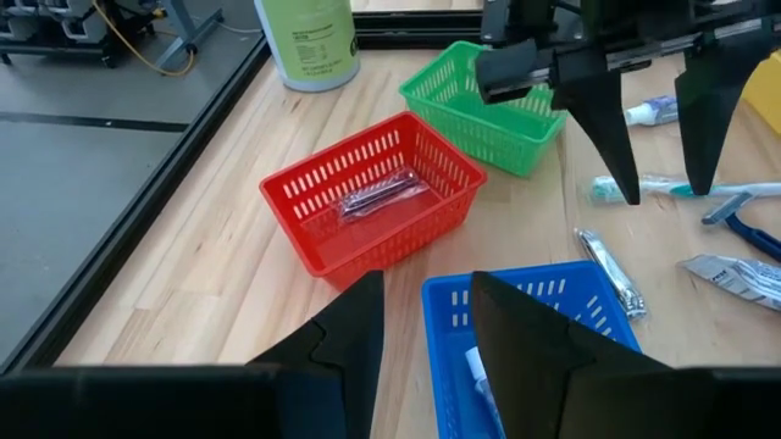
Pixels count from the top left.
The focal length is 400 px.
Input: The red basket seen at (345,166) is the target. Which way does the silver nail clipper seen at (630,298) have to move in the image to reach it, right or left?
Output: Left.
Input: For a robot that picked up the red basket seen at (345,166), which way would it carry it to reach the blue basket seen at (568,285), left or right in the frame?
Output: Right.
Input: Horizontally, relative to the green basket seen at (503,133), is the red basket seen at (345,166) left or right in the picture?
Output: Left.
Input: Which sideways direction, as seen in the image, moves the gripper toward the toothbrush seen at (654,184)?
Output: Right.
